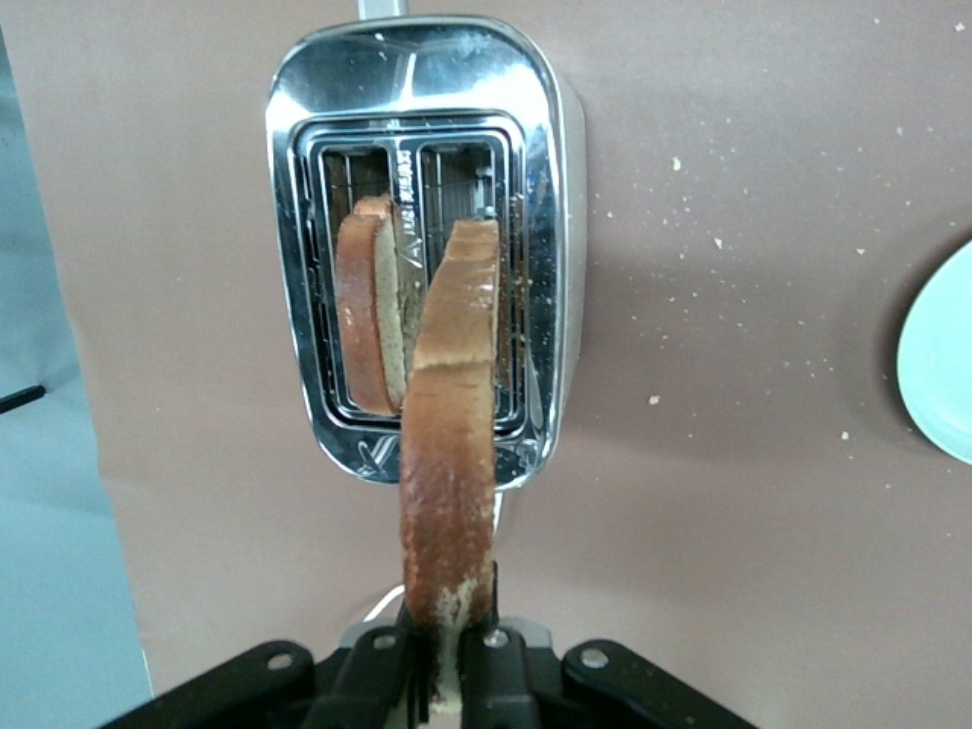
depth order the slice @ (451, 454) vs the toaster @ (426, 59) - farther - the toaster
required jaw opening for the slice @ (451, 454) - 0.7 inches
